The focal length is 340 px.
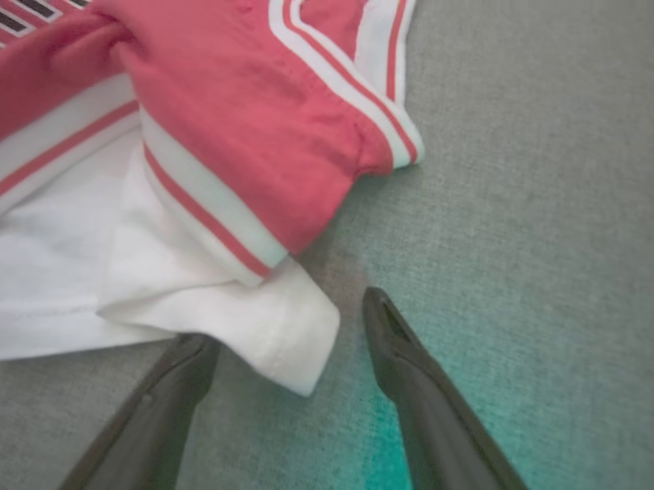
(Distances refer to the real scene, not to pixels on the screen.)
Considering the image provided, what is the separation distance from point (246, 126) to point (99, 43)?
0.059 meters

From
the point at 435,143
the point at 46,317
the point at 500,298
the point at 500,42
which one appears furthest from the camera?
the point at 500,42

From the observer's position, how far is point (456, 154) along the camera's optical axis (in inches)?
5.32

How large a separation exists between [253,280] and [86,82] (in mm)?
92

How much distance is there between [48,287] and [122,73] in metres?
0.075

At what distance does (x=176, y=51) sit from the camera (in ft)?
0.277

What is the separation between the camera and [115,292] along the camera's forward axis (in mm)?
91

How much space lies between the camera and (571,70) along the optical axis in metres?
0.171

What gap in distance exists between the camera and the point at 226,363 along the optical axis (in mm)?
95

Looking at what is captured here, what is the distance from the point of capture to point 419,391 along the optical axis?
7.2cm

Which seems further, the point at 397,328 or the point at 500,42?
the point at 500,42

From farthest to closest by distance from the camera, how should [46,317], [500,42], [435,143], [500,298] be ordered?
[500,42]
[435,143]
[500,298]
[46,317]

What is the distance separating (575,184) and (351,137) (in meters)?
0.090

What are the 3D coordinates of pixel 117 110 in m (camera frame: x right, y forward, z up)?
(-0.076, 0.118, 0.049)

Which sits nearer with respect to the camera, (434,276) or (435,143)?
(434,276)

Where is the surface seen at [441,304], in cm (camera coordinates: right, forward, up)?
(3.6, 10.9, -1.9)

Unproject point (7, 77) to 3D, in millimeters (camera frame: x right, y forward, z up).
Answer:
(-98, 94, 53)

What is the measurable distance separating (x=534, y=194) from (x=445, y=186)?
3.3cm

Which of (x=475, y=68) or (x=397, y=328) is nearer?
(x=397, y=328)

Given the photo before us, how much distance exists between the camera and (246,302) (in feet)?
0.287

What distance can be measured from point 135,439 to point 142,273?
49 millimetres

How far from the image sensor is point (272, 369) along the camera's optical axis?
84 millimetres

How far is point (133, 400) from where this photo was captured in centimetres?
6.3
